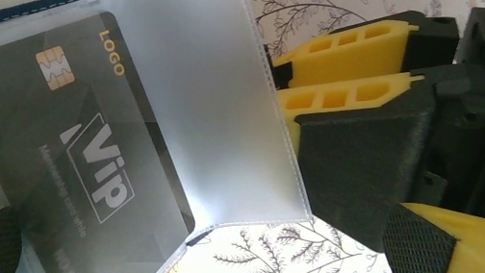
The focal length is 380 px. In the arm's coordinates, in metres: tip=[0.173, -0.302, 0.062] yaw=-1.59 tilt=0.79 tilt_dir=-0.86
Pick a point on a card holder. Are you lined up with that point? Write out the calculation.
Card holder: at (116, 113)
Where the gripper would land if lowered straight down: (137, 196)
Gap right in the picture ≈ -0.007 m
Gap up in the picture ≈ 0.027 m
Picture right, in the arm's axes = (cos(yaw), sin(yaw)) = (cos(-1.59), sin(-1.59)) = (-0.019, -1.000)
Picture up, in the arm's axes = (-sin(yaw), cos(yaw)) = (1.000, -0.019)
Move = gap right × picture right + gap up × picture up = -0.007 × (-0.019, -1.000) + 0.027 × (1.000, -0.019) = (0.027, 0.006) m
Target = tip + move = (0.173, -0.302) + (0.027, 0.006) = (0.200, -0.296) m
Distance to move = √(0.027² + 0.006²) = 0.028 m
Lined up (within 0.02 m)? 0.028 ≥ 0.02, so no
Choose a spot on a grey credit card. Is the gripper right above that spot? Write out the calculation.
Grey credit card: at (54, 105)
Where the gripper would land if lowered straight down: (137, 196)
Gap right in the picture ≈ -0.027 m
Gap up in the picture ≈ 0.030 m
Picture right, in the arm's axes = (cos(yaw), sin(yaw)) = (cos(-1.59), sin(-1.59)) = (-0.019, -1.000)
Picture up, in the arm's axes = (-sin(yaw), cos(yaw)) = (1.000, -0.019)
Move = gap right × picture right + gap up × picture up = -0.027 × (-0.019, -1.000) + 0.030 × (1.000, -0.019) = (0.031, 0.026) m
Target = tip + move = (0.173, -0.302) + (0.031, 0.026) = (0.204, -0.276) m
Distance to move = √(0.031² + 0.026²) = 0.040 m
Lined up (within 0.02 m)? 0.040 ≥ 0.02, so no
